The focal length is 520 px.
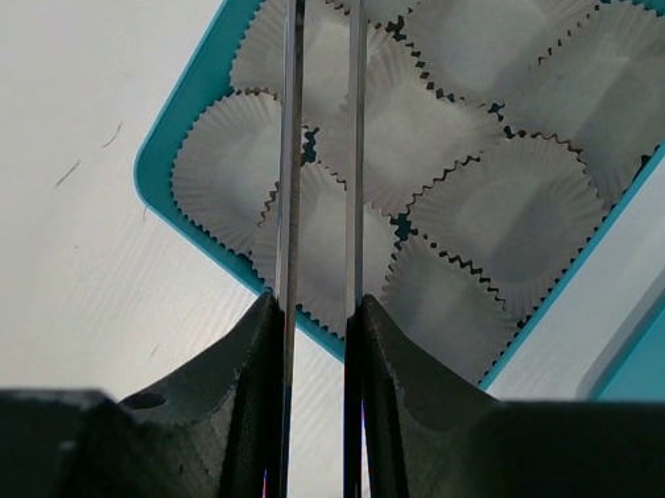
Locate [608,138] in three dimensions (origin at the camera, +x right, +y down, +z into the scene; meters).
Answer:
(0.116, -0.046, 0.216)

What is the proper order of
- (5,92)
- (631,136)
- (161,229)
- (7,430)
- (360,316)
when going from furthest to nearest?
(5,92), (161,229), (631,136), (360,316), (7,430)

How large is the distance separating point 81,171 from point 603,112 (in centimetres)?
29.3

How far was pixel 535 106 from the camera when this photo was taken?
0.721 ft

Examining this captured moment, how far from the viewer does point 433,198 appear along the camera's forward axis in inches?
9.10

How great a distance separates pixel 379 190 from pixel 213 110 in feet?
0.307

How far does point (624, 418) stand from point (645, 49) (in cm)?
23.0

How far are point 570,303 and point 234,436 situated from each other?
20.4 cm

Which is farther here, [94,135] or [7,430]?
[94,135]

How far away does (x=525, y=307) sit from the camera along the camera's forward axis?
210mm

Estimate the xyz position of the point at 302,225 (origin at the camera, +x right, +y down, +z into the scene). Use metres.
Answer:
(-0.015, -0.012, 0.267)

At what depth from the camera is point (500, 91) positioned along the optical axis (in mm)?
225

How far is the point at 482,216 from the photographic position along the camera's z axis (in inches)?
9.39

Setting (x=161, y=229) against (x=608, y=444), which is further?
(x=161, y=229)

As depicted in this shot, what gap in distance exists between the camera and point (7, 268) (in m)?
0.339

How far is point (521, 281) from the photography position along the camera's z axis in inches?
8.74

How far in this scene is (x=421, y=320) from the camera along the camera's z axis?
0.814ft

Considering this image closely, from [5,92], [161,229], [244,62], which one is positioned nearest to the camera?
[244,62]

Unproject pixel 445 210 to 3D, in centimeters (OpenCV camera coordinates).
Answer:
(5.1, -1.8, 23.6)

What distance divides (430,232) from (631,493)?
0.201 metres

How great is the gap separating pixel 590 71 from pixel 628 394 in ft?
0.462

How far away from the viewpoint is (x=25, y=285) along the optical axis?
1.096 feet

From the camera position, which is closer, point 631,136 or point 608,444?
point 608,444
